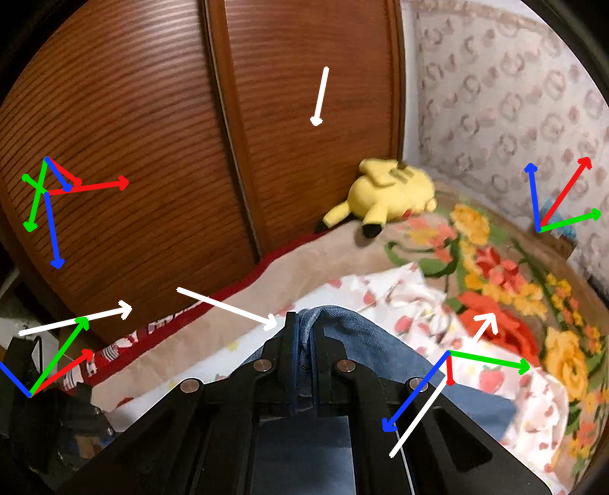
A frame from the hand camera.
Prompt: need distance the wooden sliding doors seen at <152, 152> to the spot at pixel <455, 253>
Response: about 88.9 cm

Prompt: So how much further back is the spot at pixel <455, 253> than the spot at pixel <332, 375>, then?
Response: about 59.1 cm

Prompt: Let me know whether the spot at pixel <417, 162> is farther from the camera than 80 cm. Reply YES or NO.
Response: YES

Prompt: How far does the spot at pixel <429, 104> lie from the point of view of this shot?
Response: about 114.2 cm

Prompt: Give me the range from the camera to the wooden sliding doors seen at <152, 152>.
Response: about 35.4 cm

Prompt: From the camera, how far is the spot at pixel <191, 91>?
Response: about 32.6 cm

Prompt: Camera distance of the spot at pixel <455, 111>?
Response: about 102.2 cm

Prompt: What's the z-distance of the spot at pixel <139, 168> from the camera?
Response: about 35.6 cm

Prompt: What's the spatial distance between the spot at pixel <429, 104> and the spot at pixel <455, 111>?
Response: about 19.6 cm

